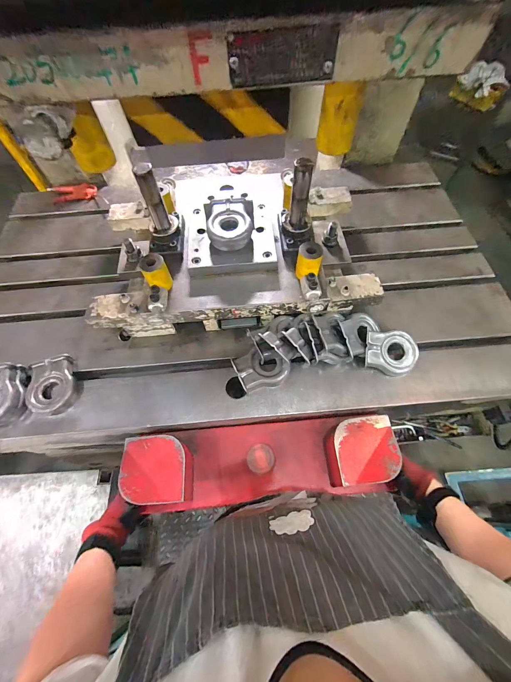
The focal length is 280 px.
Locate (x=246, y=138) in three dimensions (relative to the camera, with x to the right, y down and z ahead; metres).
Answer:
(-0.013, -0.290, 0.405)

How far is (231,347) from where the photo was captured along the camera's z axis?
0.683m

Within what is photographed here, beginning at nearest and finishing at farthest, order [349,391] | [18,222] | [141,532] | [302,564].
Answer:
[302,564]
[141,532]
[349,391]
[18,222]

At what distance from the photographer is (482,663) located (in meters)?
0.161

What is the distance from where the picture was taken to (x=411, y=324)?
2.389 feet

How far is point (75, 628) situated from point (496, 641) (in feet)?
1.439

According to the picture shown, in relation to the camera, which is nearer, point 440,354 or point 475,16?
point 475,16

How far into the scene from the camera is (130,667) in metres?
0.180

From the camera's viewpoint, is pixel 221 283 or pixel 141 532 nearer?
pixel 141 532

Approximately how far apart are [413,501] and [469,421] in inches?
20.69

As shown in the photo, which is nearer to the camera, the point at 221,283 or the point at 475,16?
the point at 475,16

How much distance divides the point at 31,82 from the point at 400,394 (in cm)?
73.5

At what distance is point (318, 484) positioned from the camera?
603 millimetres

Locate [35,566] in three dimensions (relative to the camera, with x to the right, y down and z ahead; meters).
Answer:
(-0.615, 0.628, 0.791)

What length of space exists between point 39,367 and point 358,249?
2.985ft

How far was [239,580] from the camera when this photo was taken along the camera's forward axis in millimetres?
222

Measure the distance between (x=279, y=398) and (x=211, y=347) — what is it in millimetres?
209

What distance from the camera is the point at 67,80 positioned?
0.870ft

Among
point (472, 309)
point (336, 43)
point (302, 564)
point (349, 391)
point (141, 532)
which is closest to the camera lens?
point (302, 564)

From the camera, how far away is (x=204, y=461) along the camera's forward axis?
612 millimetres

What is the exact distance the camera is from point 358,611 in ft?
0.635

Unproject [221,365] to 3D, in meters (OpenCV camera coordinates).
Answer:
(-0.078, 0.056, 0.648)

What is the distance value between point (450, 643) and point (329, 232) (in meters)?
0.694
